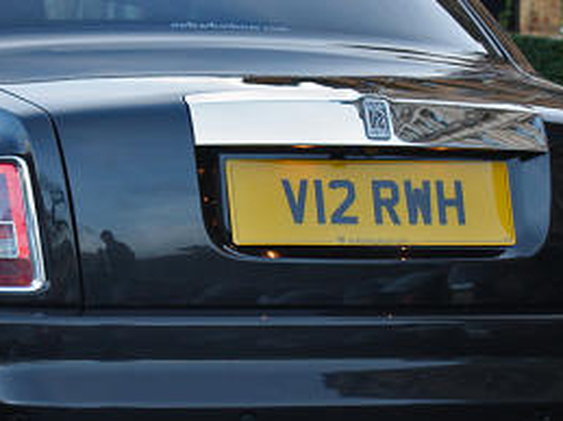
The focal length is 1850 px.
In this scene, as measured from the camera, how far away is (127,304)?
331 centimetres

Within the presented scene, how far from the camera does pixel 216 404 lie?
3273 mm

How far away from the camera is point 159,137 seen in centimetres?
342

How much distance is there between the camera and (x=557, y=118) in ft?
12.2

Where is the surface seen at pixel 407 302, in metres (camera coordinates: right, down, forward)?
(0.23, 0.17, 3.44)

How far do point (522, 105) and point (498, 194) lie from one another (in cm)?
26

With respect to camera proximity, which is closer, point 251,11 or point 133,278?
point 133,278

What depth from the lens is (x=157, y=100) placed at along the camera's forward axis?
3.48 meters

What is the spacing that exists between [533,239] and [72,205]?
90cm

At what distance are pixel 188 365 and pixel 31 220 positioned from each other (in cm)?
39

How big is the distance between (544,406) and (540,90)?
0.84m

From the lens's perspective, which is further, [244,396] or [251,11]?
[251,11]

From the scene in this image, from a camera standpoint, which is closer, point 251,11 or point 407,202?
point 407,202

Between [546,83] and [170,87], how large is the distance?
1.08 m

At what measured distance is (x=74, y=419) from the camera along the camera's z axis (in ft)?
10.6

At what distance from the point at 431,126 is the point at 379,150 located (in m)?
0.13

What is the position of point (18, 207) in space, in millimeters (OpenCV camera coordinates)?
(-478, -6, 3340)

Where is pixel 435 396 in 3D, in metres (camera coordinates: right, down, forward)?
(0.28, 0.34, 3.41)

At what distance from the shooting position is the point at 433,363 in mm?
3418

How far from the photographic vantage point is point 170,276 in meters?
3.34

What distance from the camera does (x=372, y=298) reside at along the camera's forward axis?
342 cm
